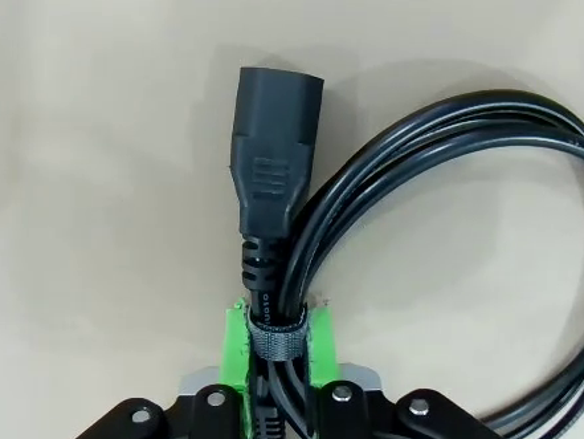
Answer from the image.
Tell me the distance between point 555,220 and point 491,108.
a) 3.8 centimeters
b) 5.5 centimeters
b

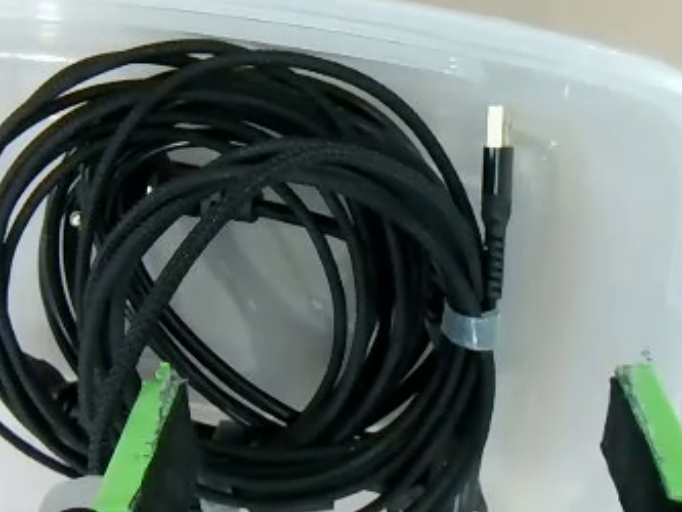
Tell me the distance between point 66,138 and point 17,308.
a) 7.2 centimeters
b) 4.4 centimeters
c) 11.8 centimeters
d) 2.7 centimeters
c

